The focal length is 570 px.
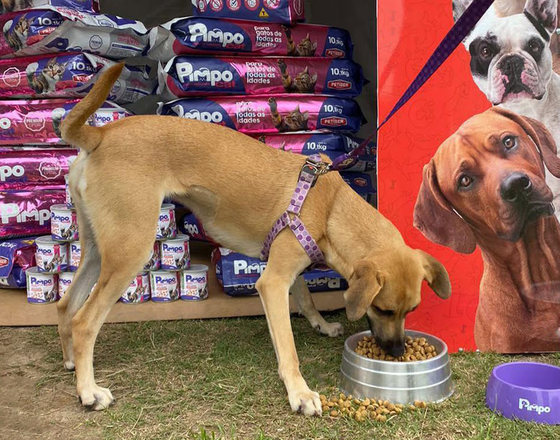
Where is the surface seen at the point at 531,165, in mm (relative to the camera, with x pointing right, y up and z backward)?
(1285, 278, -2936)

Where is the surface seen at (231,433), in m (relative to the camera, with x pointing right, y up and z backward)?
(-0.19, -0.85, -2.29)

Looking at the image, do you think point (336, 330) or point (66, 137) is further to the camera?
point (336, 330)

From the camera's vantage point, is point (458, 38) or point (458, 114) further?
point (458, 114)

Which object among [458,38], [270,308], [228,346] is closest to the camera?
[458,38]

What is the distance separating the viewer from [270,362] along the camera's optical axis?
2980 mm

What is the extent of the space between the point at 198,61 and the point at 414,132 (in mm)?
1542

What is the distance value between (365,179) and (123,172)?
209cm

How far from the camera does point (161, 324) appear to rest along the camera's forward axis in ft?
11.8

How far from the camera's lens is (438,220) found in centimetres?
304

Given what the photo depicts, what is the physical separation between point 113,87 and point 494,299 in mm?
2854

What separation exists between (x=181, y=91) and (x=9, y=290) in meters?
1.78

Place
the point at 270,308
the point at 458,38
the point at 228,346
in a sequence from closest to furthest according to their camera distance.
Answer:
the point at 458,38 → the point at 270,308 → the point at 228,346

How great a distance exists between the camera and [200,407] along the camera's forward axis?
254 cm

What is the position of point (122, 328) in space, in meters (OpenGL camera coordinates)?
(-0.97, -0.67, -3.53)

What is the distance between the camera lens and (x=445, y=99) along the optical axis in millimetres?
2982

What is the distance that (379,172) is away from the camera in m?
3.09

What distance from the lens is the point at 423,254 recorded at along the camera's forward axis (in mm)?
2707

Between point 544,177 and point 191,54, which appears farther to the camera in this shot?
point 191,54

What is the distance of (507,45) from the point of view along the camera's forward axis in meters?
2.91

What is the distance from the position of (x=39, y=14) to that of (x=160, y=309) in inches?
79.4

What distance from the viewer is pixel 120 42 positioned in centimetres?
396

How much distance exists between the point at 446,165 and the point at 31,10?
2.76 meters
